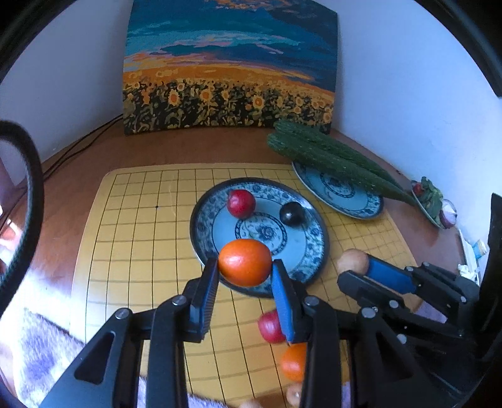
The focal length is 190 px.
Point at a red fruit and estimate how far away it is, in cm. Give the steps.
Location: (241, 203)
Edges: (226, 201), (255, 206)
Size in the image = sqrt((255 - 226)**2 + (206 - 201)**2) = 29 px
Actual size ~ 3.0 cm
Depth = focal length * actual size / size in the image = 190 * 3.0 / 29 = 19.7 cm
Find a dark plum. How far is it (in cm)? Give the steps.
Location: (292, 213)
Edges: (291, 201), (293, 227)
Size in the image = sqrt((293 - 291)**2 + (227 - 201)**2) = 26 px
Actual size ~ 2.8 cm
Depth = focal length * actual size / size in the image = 190 * 2.8 / 26 = 20.5 cm
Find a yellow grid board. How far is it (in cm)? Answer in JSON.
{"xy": [135, 238], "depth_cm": 17.6}
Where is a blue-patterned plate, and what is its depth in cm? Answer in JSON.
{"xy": [204, 232], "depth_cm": 18.6}
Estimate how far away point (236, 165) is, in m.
0.278
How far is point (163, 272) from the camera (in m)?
0.160
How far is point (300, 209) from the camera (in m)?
0.203
